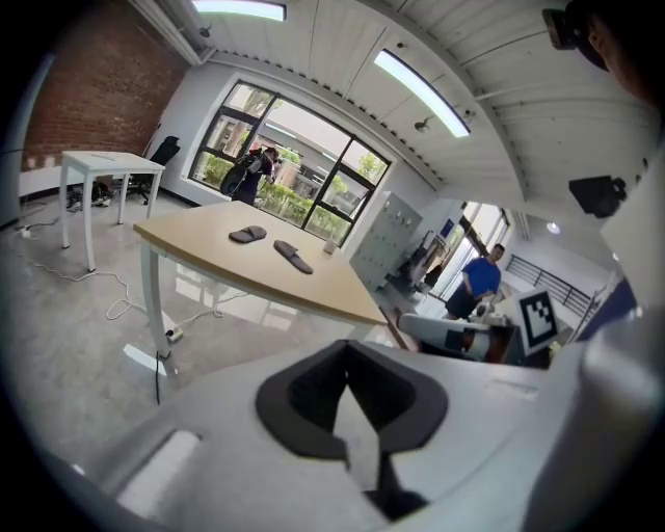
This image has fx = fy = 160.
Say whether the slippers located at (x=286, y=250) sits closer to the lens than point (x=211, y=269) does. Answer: No.
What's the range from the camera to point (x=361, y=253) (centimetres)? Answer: 272.0 centimetres.
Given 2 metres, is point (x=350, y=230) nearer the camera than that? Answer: No.
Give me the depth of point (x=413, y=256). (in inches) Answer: 127.7 inches.
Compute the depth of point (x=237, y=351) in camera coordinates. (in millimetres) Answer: 809 millimetres.
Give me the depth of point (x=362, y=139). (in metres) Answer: 2.468 metres.
